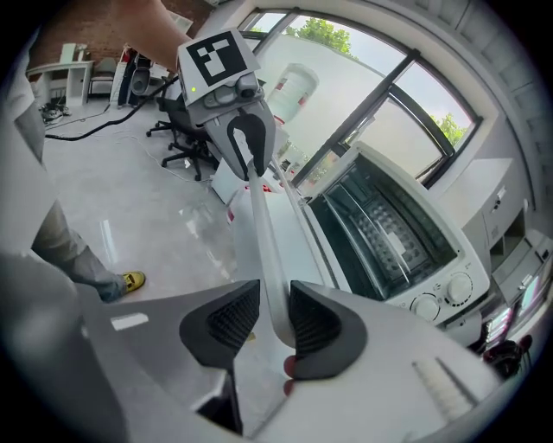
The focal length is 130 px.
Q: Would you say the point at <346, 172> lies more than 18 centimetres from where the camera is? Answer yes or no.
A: Yes
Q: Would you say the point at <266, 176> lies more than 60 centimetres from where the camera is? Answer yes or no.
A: Yes
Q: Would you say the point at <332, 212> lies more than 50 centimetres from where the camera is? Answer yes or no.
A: No
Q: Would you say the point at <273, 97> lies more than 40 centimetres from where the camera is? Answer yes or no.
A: Yes
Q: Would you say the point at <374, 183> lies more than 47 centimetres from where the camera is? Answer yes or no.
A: No
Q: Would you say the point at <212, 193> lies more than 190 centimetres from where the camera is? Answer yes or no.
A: No
